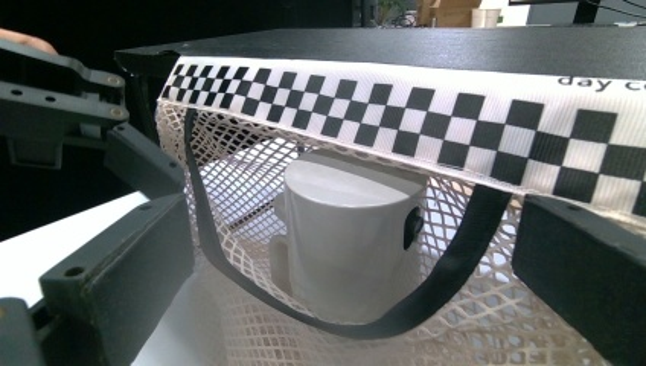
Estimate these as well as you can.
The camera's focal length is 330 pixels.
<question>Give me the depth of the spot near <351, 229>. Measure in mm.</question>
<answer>roughly 120 millimetres</answer>
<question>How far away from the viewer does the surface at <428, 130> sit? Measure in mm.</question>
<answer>roughly 115 millimetres</answer>
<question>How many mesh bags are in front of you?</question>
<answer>There is one mesh bag in front of you.</answer>
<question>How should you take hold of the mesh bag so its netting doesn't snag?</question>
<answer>Gently, by its strap.</answer>
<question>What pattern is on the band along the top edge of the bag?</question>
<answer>The band has a black and white checkered pattern.</answer>
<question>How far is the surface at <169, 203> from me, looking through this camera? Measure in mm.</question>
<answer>roughly 81 millimetres</answer>
